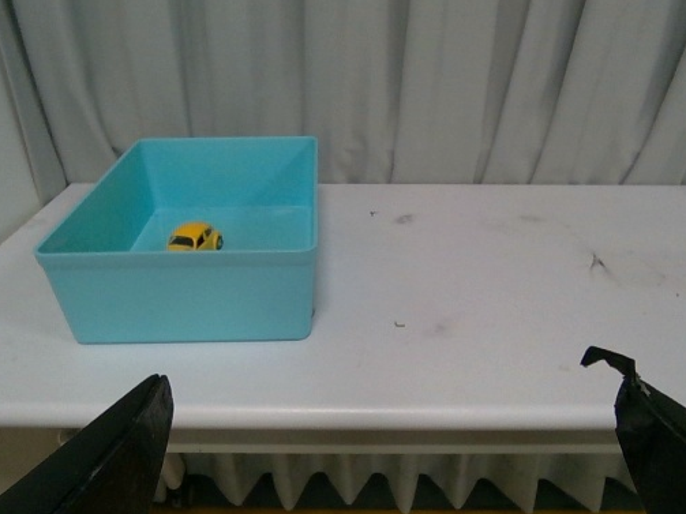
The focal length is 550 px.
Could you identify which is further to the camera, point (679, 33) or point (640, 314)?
point (679, 33)

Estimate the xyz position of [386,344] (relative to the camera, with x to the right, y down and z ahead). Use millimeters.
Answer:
(41, 82, 512)

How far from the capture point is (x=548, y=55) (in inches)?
26.97

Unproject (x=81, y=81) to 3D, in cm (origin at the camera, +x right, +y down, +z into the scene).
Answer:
(-33.7, -22.6, 69.2)

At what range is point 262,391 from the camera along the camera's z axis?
0.450 m

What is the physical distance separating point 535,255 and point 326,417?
0.373 meters

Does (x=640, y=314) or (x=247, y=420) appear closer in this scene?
(x=247, y=420)

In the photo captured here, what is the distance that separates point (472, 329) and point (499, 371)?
61 mm

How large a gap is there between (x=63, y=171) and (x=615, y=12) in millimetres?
753

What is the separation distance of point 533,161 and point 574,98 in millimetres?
95

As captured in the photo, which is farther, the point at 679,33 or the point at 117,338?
the point at 679,33

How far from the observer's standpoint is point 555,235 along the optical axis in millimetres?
731

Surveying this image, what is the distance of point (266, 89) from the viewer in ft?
2.313

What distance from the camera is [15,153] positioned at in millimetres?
695

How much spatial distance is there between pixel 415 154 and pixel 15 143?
0.524 m

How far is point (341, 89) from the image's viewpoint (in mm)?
702

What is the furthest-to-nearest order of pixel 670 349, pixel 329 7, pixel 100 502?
pixel 329 7 > pixel 670 349 > pixel 100 502

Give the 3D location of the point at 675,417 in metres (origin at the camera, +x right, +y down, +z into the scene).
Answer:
(0.053, 0.026, 0.087)

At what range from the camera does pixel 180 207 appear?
747 millimetres

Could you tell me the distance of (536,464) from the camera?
746 mm

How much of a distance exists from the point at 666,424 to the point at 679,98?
0.767m

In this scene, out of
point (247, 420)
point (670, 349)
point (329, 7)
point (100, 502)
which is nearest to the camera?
point (100, 502)

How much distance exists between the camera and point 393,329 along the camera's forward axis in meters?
0.531
